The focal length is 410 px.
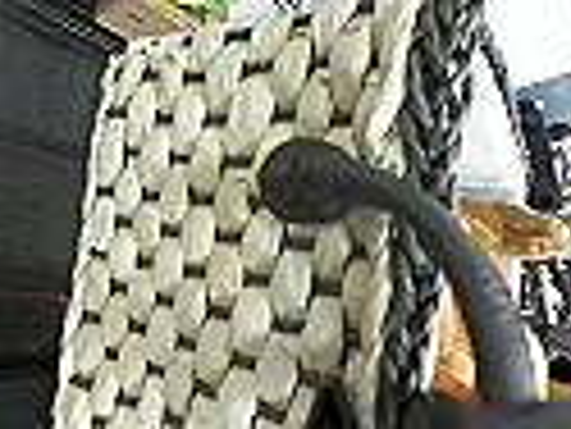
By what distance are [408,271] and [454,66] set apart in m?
0.06

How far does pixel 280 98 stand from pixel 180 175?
5.5cm

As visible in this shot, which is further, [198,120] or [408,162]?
[198,120]

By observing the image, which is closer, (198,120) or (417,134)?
(417,134)

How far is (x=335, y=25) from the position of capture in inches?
5.53

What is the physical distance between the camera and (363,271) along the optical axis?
131 millimetres

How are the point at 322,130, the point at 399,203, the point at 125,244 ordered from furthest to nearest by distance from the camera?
1. the point at 125,244
2. the point at 322,130
3. the point at 399,203

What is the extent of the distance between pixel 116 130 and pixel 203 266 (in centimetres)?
8.2

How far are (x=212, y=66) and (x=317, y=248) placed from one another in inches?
3.47

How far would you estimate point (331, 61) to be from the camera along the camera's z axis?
139 mm

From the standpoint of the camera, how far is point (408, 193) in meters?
0.10

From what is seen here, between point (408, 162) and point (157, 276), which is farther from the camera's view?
point (157, 276)

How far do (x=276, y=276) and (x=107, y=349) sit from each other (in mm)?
99

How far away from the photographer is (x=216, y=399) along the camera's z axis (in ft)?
0.52

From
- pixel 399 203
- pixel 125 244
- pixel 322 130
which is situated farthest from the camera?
pixel 125 244

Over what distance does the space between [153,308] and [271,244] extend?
0.07 metres

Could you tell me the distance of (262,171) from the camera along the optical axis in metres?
0.15

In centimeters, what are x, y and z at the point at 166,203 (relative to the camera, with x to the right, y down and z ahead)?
(-5.1, -0.5, 17.8)

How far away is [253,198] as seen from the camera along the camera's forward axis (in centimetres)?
15.6

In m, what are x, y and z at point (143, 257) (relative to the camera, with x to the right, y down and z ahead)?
(-0.063, 0.019, 0.183)

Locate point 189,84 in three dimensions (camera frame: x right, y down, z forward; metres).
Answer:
(-0.040, -0.055, 0.175)

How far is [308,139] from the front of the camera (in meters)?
0.14

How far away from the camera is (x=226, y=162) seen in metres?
0.16
